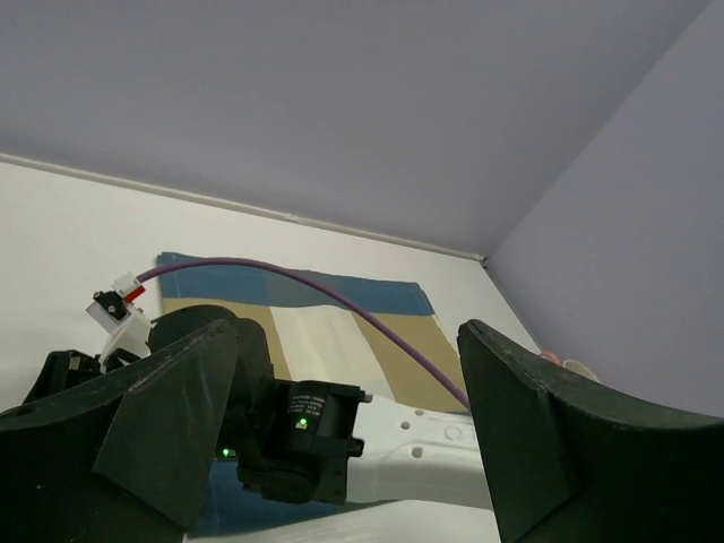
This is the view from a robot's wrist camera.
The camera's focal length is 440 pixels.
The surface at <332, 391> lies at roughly 336 mm from the camera.
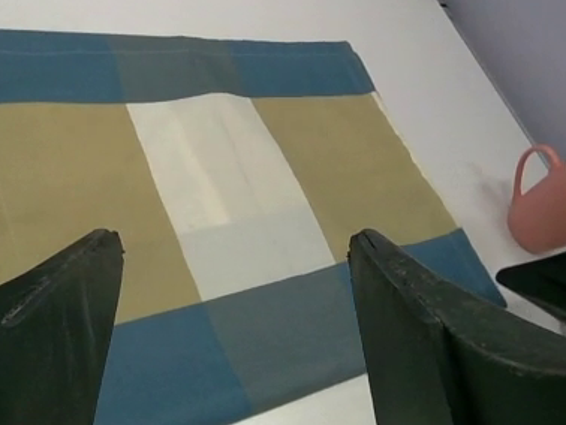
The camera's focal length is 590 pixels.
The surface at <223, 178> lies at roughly 524 mm from the camera.
